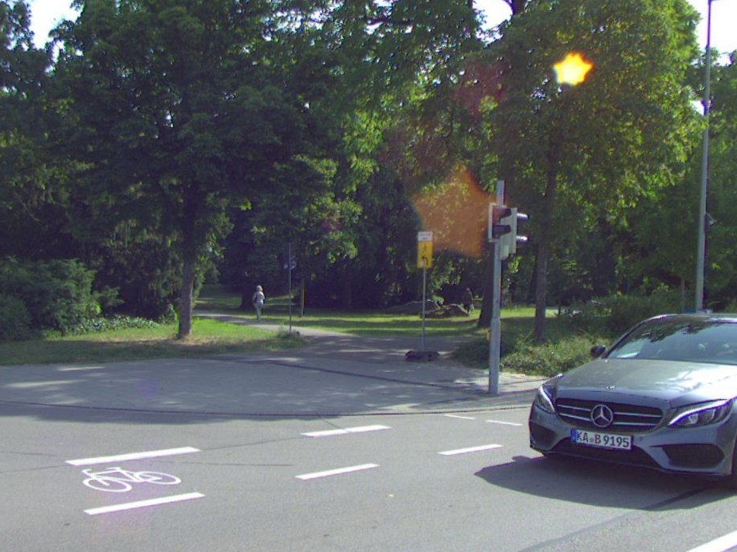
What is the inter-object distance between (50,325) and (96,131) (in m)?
5.51

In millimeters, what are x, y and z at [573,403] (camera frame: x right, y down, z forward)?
(1807, 1115, 7548)

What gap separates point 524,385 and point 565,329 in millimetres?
7106

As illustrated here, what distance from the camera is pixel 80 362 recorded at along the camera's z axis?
16645 mm

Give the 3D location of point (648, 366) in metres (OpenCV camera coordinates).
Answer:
(2.46, 0.79, 7.65)

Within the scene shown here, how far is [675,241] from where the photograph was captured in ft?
86.0

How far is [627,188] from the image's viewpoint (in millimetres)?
20610

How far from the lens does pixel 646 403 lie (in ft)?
23.5

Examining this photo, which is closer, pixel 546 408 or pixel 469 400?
pixel 546 408

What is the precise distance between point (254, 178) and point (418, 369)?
7431 mm

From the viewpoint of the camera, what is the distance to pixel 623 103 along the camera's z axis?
19.3 meters

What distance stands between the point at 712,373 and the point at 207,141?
501 inches

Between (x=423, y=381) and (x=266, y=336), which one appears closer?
(x=423, y=381)

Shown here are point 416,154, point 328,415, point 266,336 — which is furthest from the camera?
point 416,154

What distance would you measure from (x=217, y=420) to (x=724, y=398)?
5491 mm

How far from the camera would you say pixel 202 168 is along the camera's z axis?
17767 millimetres

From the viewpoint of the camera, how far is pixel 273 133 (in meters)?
18.4

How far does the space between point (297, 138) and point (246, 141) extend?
1.54 metres

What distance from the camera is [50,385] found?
1217 centimetres

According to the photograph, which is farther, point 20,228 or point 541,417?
point 20,228

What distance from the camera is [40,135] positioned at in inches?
903

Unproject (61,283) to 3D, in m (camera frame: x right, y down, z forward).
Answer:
(-8.87, 0.22, 21.79)

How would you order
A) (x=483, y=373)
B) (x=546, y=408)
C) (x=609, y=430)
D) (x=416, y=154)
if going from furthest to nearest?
(x=416, y=154)
(x=483, y=373)
(x=546, y=408)
(x=609, y=430)
